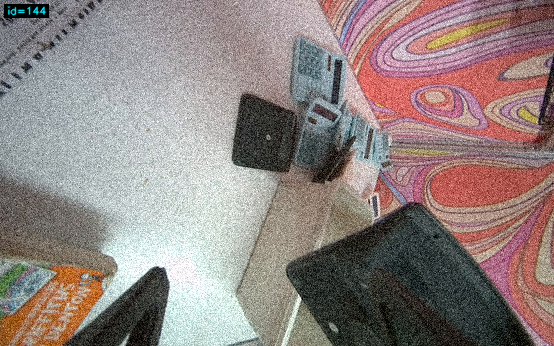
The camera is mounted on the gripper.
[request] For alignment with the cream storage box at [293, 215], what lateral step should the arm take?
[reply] 1.1 in right or so.
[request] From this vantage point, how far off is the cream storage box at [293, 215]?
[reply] 13.7 in.
